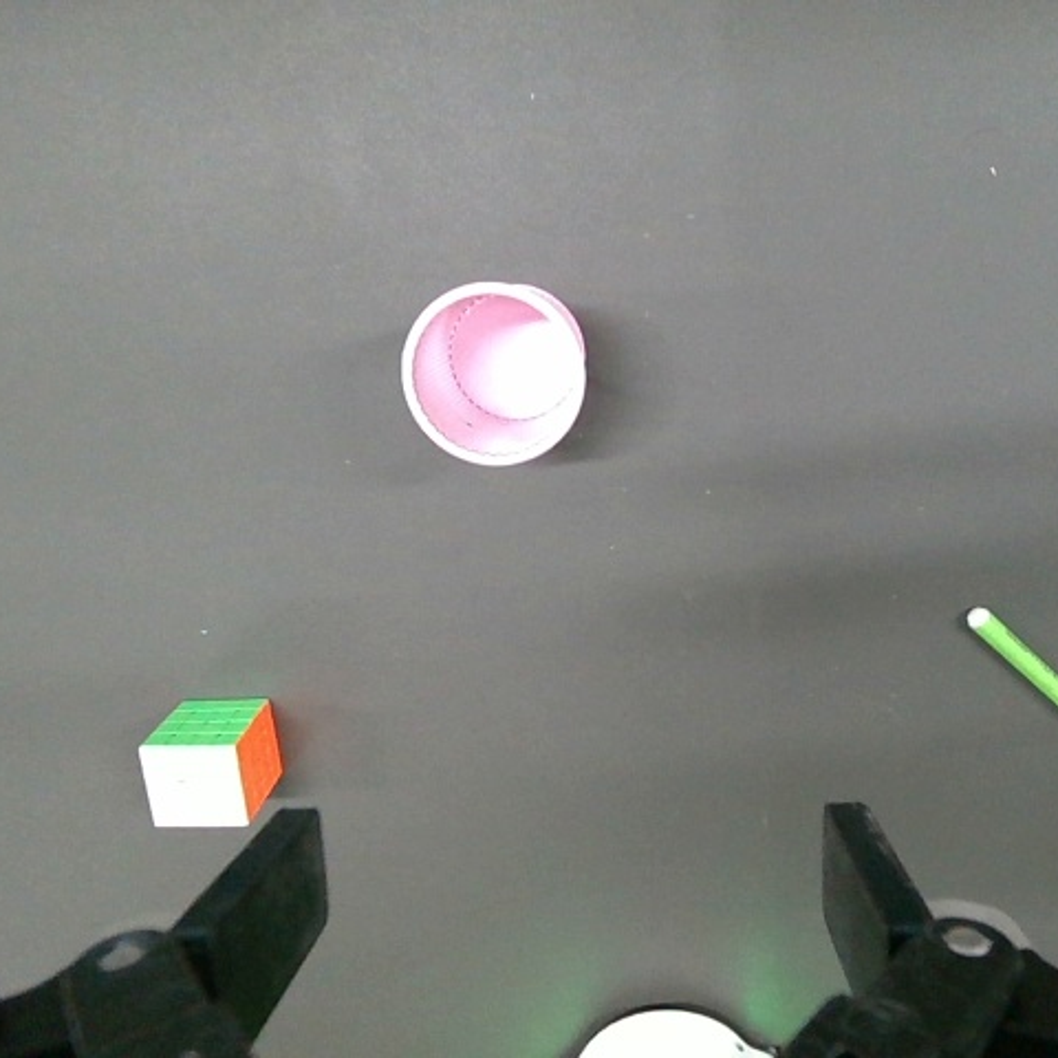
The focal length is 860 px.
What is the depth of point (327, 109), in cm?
47.1
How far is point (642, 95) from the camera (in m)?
0.471
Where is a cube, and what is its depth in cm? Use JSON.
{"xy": [212, 763], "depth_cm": 53.3}
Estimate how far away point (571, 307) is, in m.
0.506
